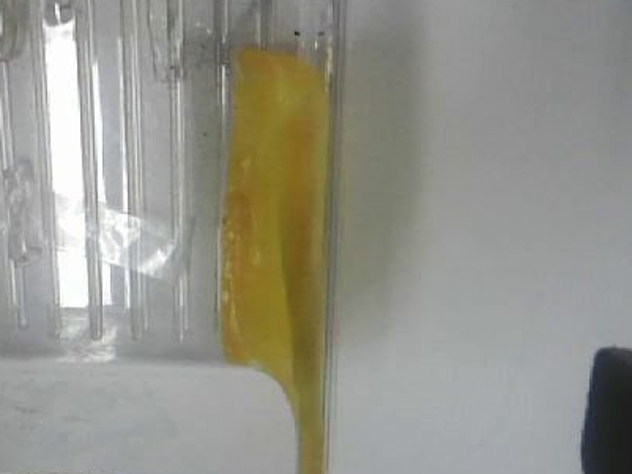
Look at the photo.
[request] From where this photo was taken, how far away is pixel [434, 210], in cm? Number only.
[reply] 21.1
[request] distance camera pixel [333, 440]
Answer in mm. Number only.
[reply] 230
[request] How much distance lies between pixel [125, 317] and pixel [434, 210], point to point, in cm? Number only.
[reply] 8.7
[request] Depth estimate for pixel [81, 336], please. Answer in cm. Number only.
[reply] 21.3
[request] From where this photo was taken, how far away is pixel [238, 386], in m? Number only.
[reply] 0.225
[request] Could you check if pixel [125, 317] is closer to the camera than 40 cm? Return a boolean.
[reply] true
